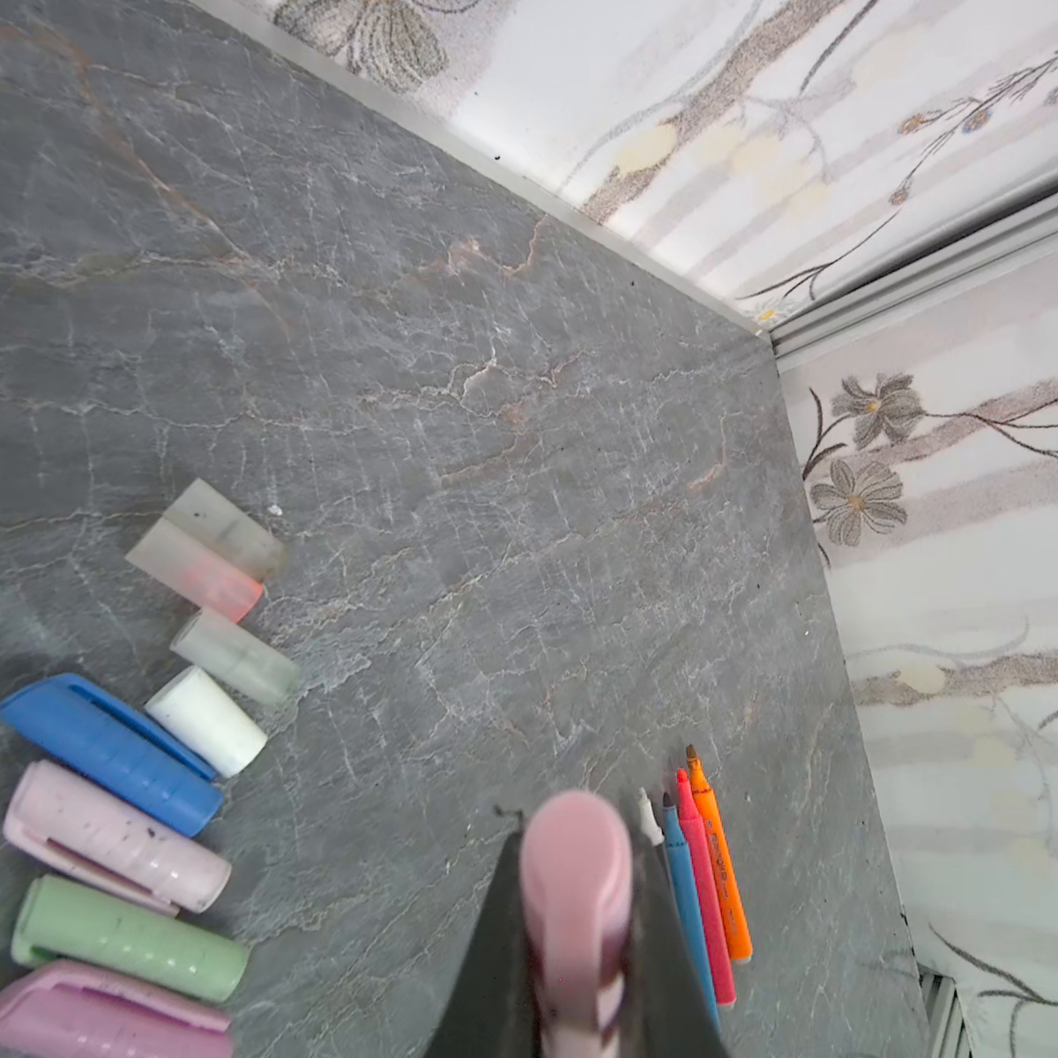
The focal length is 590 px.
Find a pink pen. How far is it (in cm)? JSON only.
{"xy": [576, 846], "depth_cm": 7.3}
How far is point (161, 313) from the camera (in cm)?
19.8
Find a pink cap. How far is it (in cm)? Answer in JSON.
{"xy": [70, 1011], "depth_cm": 14.0}
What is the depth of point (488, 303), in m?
0.324
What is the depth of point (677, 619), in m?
0.398
